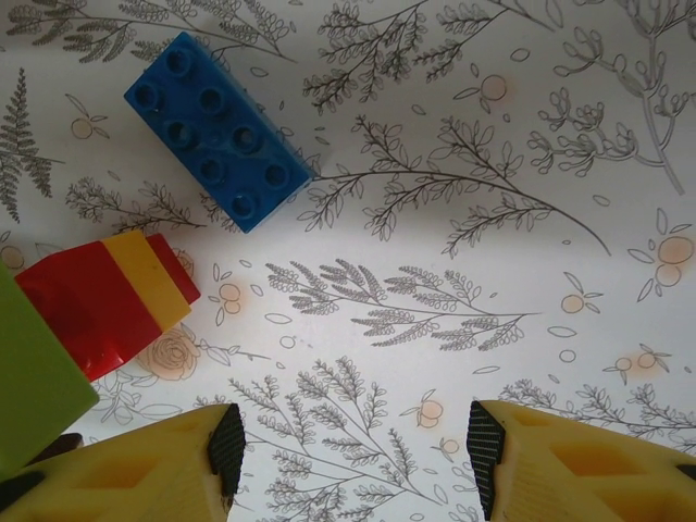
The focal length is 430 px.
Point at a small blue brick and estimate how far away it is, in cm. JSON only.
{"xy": [194, 106], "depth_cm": 14.3}
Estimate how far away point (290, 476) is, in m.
0.199
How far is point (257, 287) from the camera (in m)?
0.178
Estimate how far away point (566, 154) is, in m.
0.157
